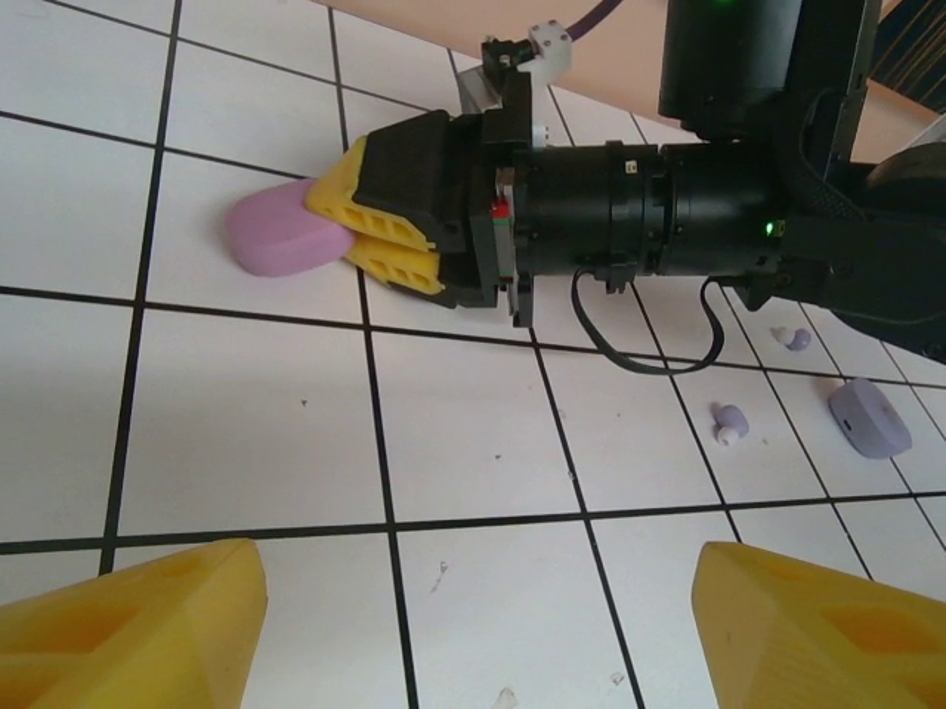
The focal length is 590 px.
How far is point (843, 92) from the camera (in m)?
0.195
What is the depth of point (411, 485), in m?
0.253
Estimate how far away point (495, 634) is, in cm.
23.3
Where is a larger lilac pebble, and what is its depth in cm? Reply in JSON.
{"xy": [277, 237], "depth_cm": 26.3}
